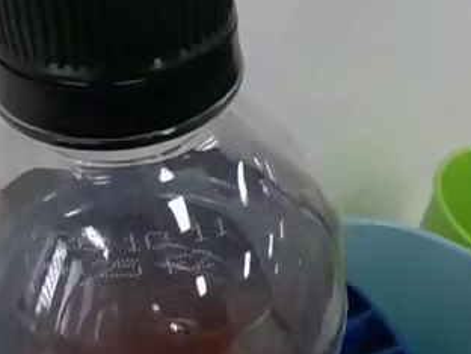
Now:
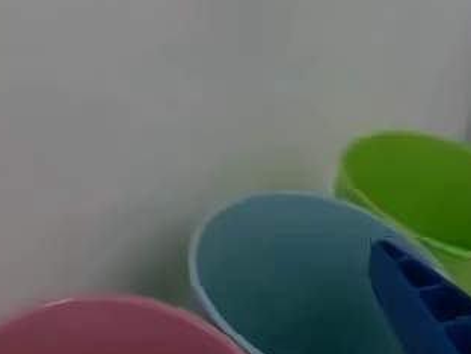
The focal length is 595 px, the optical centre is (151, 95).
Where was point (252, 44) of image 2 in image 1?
[339, 44]
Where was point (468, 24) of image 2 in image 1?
out of view
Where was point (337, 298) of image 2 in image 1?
out of view
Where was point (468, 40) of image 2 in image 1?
out of view
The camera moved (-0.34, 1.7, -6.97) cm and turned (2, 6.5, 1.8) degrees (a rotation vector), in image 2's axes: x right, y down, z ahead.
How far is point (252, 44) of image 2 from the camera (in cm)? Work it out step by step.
Match in image 1: (339, 44)
Lens distortion: small
With the camera's turn undone = (339, 44) rotated by (-2, -6.5, -1.8) degrees = (265, 61)
Disparity in y = 61 - 44 = 17 px
Pixels from centre = 61 - 95 = -34 px
Depth = (focal length × move down - pixels from centre × move ahead) / disparity = (595 × 1.7 - (-34) × (-6.97)) / 17 = (1011.5 - 236.98) / 17 = 774.52 / 17 = 45.6 cm
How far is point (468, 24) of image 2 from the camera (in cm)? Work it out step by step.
Match in image 1: out of view, so can't triangulate
Estimated depth ≈ 69.1 cm
